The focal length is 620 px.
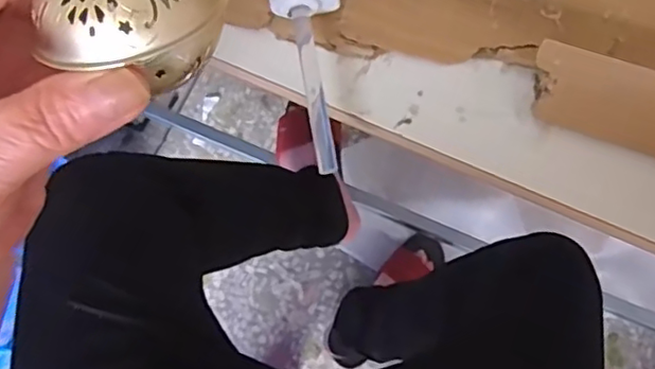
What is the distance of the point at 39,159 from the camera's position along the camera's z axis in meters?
0.180

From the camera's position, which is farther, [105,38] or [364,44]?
[364,44]

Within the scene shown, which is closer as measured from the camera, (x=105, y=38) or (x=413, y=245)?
(x=105, y=38)

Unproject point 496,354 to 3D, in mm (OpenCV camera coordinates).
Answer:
(143, 140, 536)

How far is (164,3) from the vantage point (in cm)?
17.4

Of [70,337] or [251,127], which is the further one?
[251,127]

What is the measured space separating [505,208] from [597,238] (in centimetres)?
14.0

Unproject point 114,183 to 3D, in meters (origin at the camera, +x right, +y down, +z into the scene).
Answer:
(-0.195, -0.004, 0.597)

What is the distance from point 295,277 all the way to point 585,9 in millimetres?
812

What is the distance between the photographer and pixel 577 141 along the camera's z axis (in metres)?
0.267

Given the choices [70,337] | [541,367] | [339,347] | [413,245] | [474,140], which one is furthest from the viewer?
[413,245]

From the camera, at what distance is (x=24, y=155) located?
0.176m

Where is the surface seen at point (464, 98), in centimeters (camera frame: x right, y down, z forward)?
(6.2, -3.9, 27.2)

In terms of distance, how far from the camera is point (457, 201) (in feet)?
3.230

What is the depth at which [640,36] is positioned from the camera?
0.267m

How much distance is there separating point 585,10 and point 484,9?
47 millimetres

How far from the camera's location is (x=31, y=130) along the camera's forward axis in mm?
174

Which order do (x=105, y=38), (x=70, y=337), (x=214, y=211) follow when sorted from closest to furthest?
(x=105, y=38), (x=70, y=337), (x=214, y=211)

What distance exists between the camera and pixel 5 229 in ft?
0.704

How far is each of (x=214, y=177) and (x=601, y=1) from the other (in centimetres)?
46.7

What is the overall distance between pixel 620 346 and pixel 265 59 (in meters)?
0.908

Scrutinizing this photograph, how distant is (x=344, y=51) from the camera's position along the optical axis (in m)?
0.277

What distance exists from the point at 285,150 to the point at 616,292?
1.811ft
